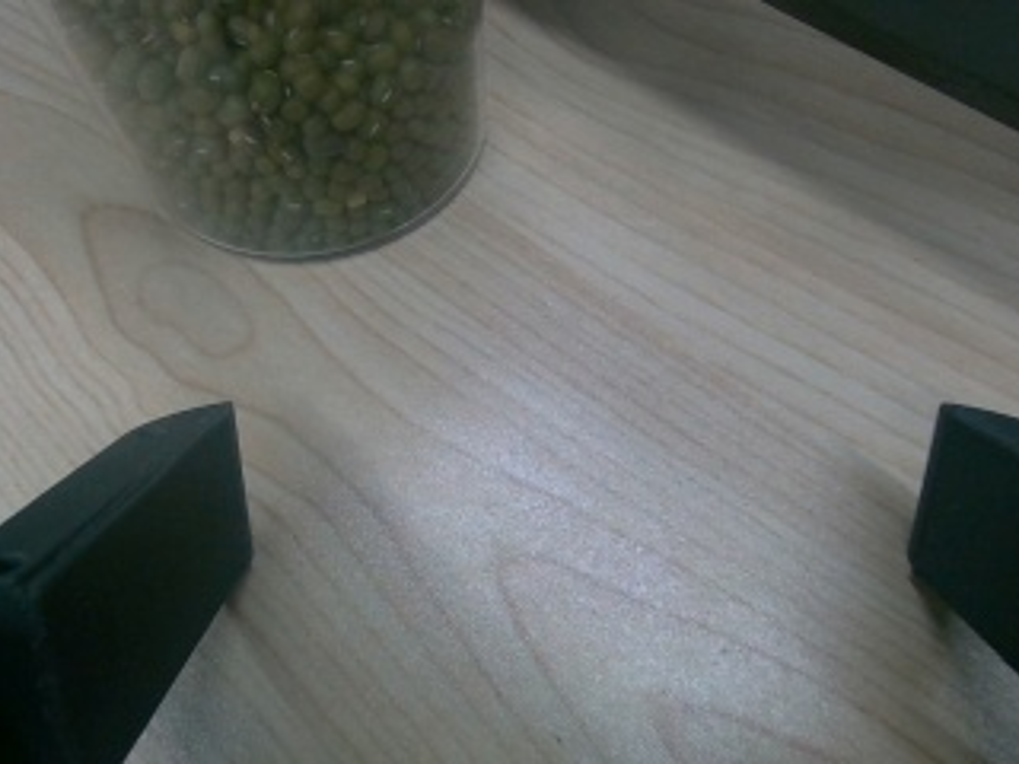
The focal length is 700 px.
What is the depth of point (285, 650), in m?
0.085
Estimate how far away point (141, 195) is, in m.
0.120
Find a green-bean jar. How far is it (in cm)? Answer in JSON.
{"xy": [291, 103], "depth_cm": 8.9}
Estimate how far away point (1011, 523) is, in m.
0.067
